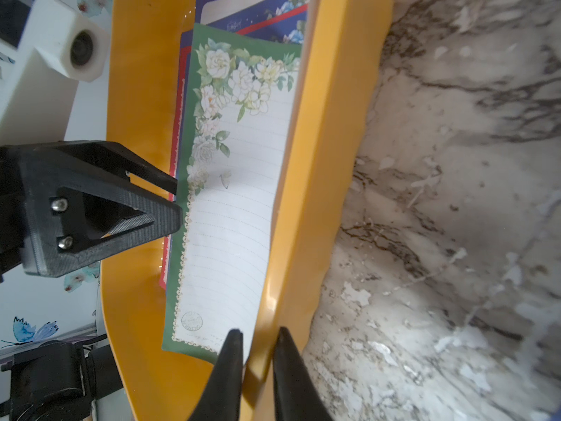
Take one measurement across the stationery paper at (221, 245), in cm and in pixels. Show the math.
Real size ≈ 19.9 cm
Edges: (207, 360), (247, 37)
Size in the image = √((247 − 207)² + (360 − 37)²) = 325 px
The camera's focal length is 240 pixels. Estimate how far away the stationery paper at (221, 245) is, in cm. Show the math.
Distance = focal length × real size ÷ size in the image = 240 × 19.9 ÷ 325 = 14.7 cm
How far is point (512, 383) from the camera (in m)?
0.090
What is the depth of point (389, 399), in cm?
12.1
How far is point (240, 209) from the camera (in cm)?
15.4
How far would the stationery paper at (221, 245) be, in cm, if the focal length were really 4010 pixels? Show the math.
Distance = focal length × real size ÷ size in the image = 4010 × 19.9 ÷ 325 = 245.5 cm
